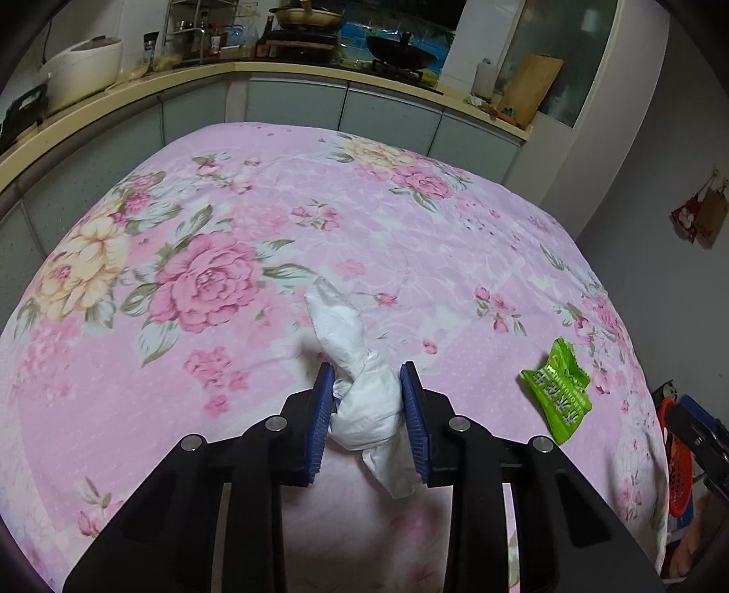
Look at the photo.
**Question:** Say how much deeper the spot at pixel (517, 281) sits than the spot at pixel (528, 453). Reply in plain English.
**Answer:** by 17.7 centimeters

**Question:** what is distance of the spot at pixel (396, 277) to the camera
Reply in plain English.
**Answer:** It's about 19.9 centimeters away.

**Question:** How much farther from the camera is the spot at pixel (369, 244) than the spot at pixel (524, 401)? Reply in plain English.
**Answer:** About 5.9 centimeters.

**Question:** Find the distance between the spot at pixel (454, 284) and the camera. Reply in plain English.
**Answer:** I'd say 21.1 centimeters.

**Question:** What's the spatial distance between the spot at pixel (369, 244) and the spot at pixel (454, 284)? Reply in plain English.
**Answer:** roughly 7.4 centimeters

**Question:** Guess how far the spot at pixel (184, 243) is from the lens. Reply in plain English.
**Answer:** The depth is 16.9 centimeters.

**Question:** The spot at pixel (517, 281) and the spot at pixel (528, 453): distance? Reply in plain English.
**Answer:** Best guess: 21.2 centimeters.

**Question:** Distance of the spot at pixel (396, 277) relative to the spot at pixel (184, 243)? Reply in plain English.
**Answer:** Straight line: 15.6 centimeters.

